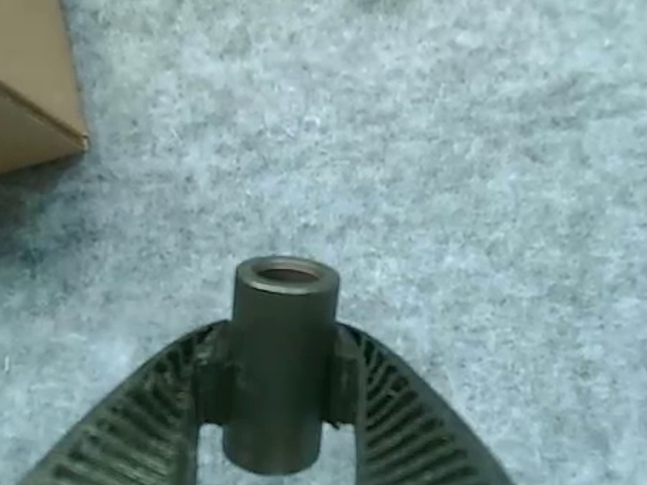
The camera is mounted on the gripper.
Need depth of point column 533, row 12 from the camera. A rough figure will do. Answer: approximately 16 centimeters
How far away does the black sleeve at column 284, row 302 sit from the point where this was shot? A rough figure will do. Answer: approximately 11 centimeters
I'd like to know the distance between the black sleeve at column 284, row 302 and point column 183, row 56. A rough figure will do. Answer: approximately 9 centimeters
